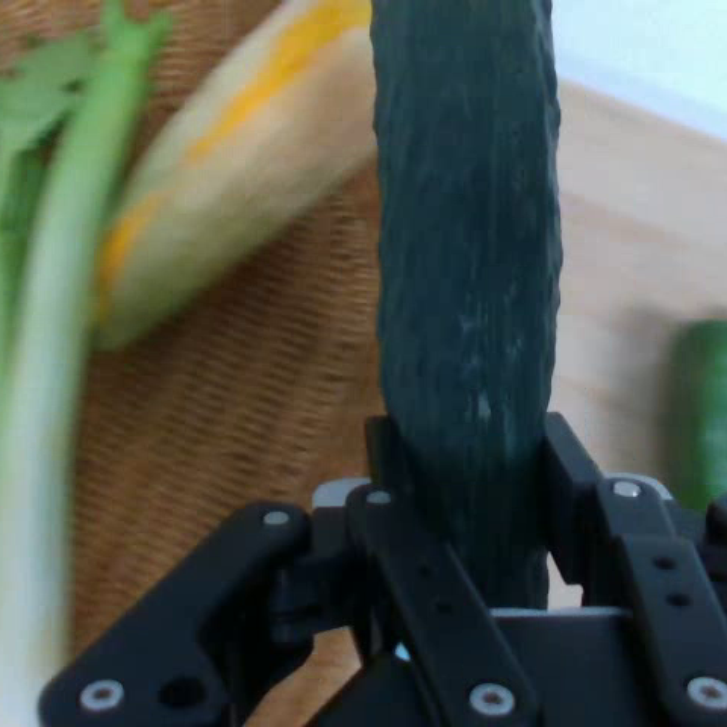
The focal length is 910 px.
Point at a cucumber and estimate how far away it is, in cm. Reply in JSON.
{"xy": [467, 287], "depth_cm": 17.1}
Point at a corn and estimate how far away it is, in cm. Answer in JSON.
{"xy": [237, 167], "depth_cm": 30.3}
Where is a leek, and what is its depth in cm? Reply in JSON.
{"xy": [23, 377], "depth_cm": 33.9}
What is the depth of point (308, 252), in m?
0.381
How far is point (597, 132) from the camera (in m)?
0.377
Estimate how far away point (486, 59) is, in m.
0.170
